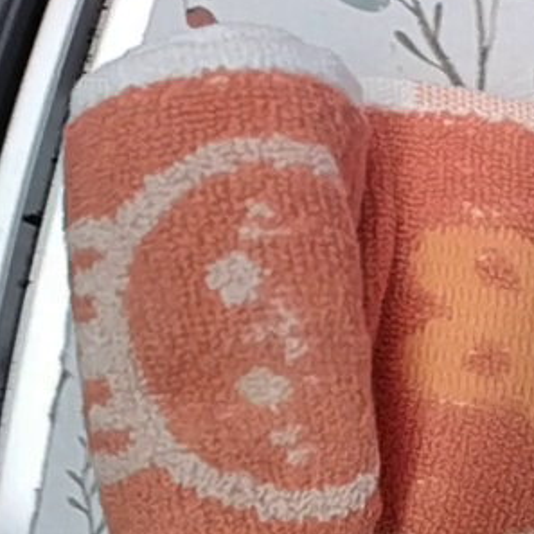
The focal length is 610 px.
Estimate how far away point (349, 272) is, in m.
0.077
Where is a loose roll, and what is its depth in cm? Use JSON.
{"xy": [216, 351], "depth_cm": 7.2}
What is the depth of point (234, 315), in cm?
7.2
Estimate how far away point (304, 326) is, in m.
0.072
